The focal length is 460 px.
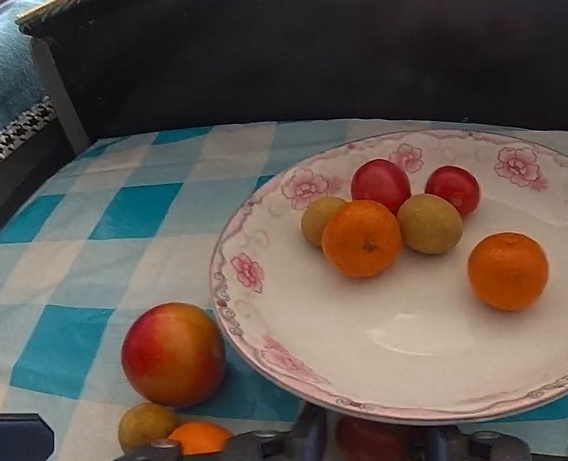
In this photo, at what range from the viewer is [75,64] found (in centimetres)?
37.1

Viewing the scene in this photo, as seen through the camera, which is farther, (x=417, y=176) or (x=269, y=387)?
(x=417, y=176)

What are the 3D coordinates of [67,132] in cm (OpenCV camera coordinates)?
(-21.6, -10.2, 42.1)

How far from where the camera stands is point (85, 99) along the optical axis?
398mm

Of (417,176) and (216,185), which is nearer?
(417,176)

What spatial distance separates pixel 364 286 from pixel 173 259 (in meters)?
0.11

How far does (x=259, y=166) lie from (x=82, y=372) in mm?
172

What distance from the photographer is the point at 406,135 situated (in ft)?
0.82

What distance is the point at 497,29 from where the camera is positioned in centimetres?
24.3

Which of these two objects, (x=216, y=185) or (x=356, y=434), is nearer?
(x=356, y=434)

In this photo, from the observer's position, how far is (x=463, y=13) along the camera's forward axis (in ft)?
0.80

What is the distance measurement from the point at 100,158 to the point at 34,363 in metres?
0.21

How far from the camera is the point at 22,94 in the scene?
0.40 meters

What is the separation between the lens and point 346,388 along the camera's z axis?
159 mm

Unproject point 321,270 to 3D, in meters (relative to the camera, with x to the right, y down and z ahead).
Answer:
(0.017, 0.018, 0.213)

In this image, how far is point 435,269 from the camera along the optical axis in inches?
7.81

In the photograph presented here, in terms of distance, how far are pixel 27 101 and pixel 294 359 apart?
0.41 meters
